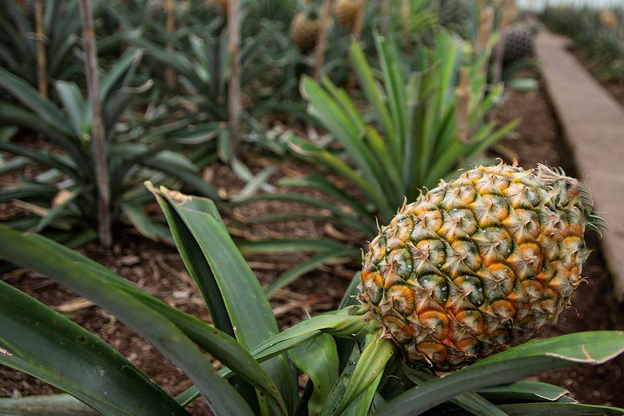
Question: How far should the jaws open to grab the unripe pineapple seen at column 477, row 264 in cm? Tell me briefly.
Answer: Approximately 11.4 centimetres.

